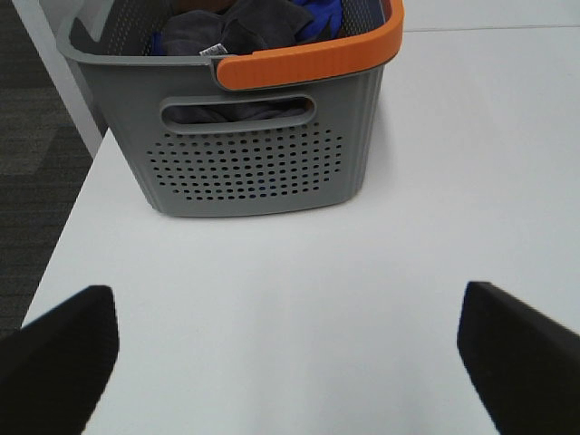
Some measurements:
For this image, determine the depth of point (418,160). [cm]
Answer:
about 50.2 centimeters
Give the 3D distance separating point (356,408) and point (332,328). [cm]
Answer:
about 6.4 centimeters
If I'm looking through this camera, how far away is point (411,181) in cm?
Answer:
about 48.2 centimeters
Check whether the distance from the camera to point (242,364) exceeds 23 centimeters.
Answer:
yep
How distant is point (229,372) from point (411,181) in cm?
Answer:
about 26.9 centimeters
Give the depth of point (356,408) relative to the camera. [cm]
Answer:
about 33.3 centimeters
